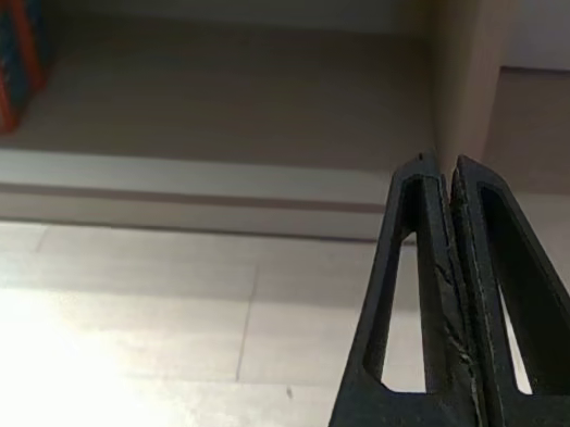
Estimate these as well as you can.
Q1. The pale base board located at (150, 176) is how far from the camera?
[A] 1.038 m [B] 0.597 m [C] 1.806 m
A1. A

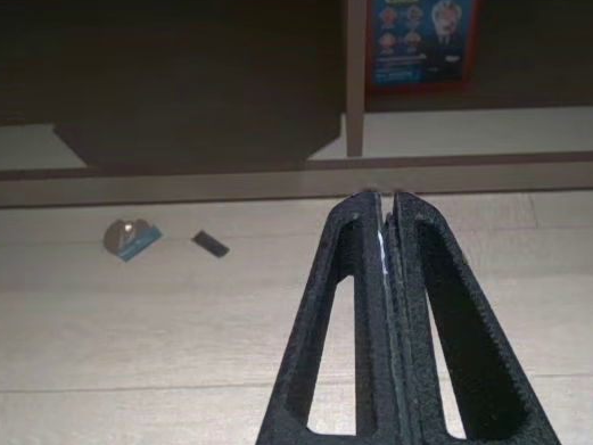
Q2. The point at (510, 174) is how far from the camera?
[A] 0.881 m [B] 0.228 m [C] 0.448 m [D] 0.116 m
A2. A

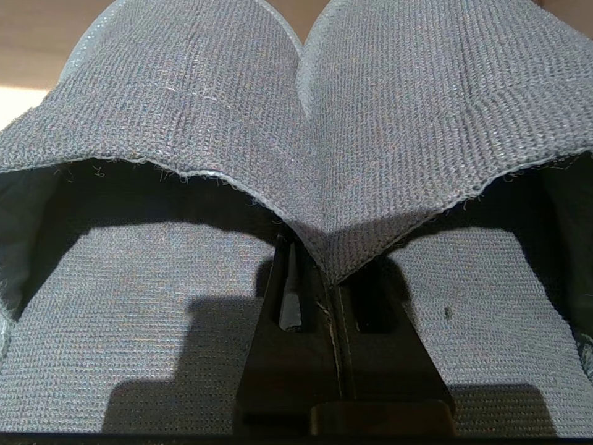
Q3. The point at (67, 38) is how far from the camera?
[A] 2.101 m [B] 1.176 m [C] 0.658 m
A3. C

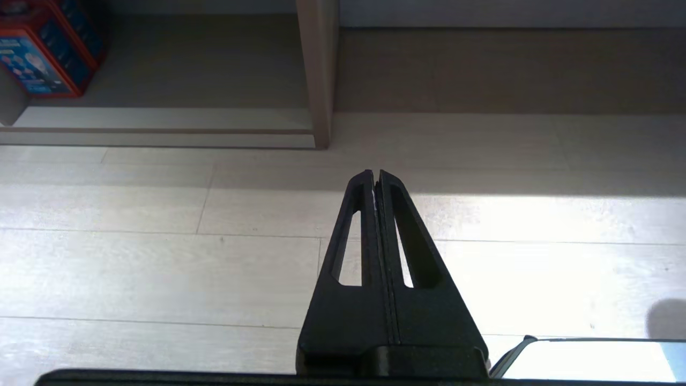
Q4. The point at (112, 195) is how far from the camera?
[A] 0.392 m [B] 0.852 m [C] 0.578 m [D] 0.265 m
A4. B

